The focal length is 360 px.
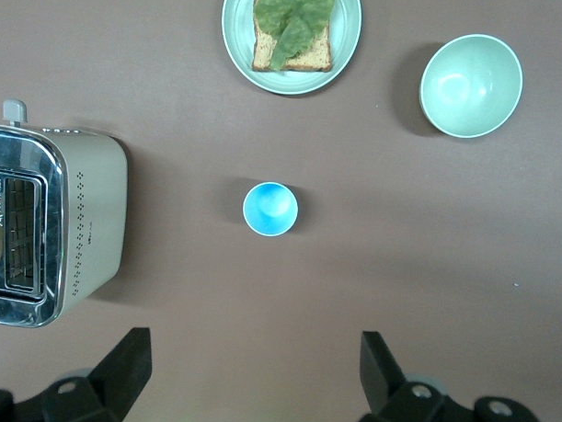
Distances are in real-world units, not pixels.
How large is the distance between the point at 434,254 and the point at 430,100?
9.63 inches

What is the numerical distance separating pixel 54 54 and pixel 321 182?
18.27 inches

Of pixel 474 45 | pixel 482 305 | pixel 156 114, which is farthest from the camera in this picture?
pixel 482 305

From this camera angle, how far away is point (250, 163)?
22.56 inches

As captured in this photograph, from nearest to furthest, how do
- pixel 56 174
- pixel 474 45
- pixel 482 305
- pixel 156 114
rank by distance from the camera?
pixel 56 174 → pixel 474 45 → pixel 156 114 → pixel 482 305

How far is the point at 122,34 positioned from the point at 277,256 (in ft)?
1.393

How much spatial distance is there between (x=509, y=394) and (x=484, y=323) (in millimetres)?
151

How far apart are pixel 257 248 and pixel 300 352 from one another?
207 millimetres

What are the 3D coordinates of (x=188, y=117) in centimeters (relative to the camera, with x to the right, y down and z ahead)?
(-14.7, -14.8, 56.3)

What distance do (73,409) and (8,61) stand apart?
2.168 ft

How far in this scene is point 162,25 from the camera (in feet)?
1.767

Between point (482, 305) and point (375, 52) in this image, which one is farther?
point (482, 305)

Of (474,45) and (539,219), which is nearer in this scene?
(474,45)

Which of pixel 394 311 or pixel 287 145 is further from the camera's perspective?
pixel 394 311

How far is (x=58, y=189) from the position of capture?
410mm

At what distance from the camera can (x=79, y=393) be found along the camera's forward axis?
103mm

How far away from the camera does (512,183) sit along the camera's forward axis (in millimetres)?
560

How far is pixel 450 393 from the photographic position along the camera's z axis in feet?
2.087

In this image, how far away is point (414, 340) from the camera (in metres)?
0.619

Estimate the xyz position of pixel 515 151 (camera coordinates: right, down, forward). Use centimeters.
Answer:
(36.3, -9.3, 55.1)

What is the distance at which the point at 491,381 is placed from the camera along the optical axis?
24.71 inches

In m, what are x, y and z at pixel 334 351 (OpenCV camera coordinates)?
(0.095, 0.251, 0.630)

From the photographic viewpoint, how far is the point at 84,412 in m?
0.092
